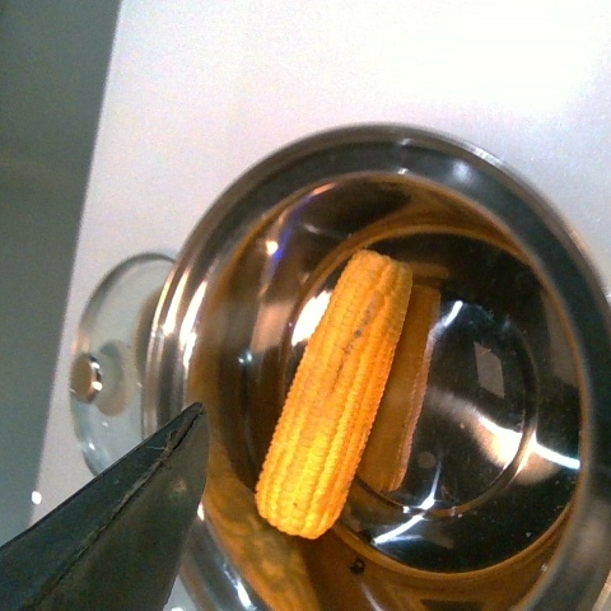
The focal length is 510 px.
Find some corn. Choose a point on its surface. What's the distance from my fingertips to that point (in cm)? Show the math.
Where the fingertips would meet: pixel (415, 425), depth: about 10.0 cm
Corn: pixel (334, 395), depth: about 26.7 cm
Ahead = object depth - fingertip depth = 26.7 - 10.0 = 16.7 cm
Right of the fingertips: about -3.0 cm
Down from the fingertips: about 2.1 cm
Straight-line distance = sqrt(ahead^2 + right^2 + down^2) = sqrt(16.7^2 + (-3.0)^2 + 2.1^2) = 17.1 cm
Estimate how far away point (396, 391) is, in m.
0.30
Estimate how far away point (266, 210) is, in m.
0.26
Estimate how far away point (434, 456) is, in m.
0.30
